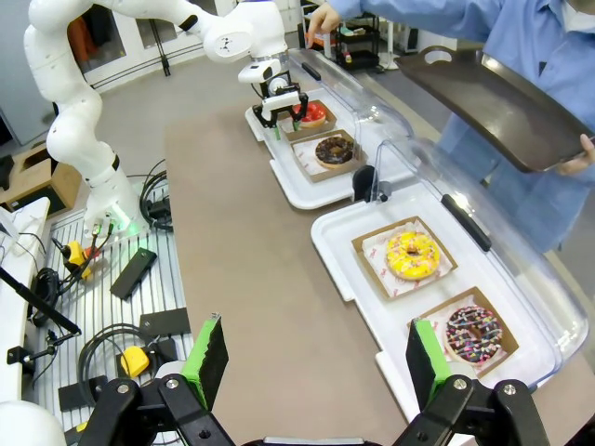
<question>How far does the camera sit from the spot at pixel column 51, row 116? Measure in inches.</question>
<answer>121.1 in</answer>
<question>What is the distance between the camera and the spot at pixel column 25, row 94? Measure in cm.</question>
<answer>271.6 cm</answer>
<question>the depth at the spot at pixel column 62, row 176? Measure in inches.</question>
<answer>83.0 in</answer>
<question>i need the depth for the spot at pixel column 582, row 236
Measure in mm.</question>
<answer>1543 mm</answer>
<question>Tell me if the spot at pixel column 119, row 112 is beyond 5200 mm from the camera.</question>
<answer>No</answer>
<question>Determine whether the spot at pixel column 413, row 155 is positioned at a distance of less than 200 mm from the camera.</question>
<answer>No</answer>
